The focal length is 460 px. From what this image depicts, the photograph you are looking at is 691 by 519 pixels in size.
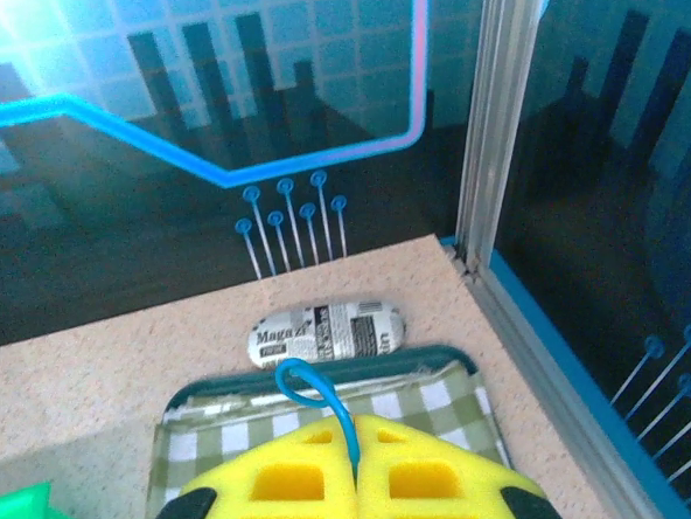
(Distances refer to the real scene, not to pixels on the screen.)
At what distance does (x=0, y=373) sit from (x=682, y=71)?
26.54 inches

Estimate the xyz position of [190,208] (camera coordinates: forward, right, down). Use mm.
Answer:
(478, -161, -53)

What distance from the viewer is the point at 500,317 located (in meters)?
0.52

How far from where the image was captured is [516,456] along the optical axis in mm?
392

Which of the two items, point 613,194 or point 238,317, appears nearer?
point 613,194

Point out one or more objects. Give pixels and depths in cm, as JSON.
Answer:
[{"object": "frame post", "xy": [494, 135], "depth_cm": 47.9}]

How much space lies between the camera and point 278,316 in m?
0.48

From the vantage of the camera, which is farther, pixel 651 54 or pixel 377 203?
pixel 377 203

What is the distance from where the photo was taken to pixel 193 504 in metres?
0.06

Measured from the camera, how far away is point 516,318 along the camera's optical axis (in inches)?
20.36

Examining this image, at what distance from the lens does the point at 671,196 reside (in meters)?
0.31

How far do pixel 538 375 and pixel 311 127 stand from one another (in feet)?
1.11

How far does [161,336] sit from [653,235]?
1.594ft

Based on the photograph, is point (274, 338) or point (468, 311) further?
point (468, 311)

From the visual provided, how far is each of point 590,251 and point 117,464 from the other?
1.554ft

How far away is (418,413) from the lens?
41.9 centimetres

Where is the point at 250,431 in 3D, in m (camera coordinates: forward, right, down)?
(0.420, -0.088, 0.160)

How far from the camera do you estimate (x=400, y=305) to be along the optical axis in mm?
521
